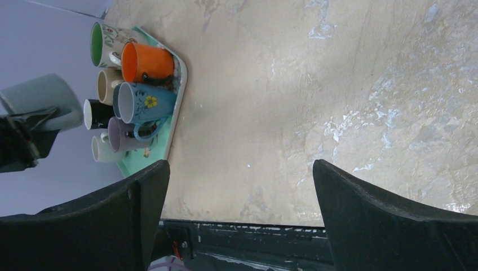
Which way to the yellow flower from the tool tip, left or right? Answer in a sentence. To line up with the yellow flower, the gripper must shift left.
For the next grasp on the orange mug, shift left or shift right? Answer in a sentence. With respect to the fingers, the orange mug is located on the left.
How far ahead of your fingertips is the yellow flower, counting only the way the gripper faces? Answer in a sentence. The forward offset of the yellow flower from the gripper's fingertips along the gripper's axis is 28.1 cm.
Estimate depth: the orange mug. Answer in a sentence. From the lens, the orange mug is about 49.2 cm away.
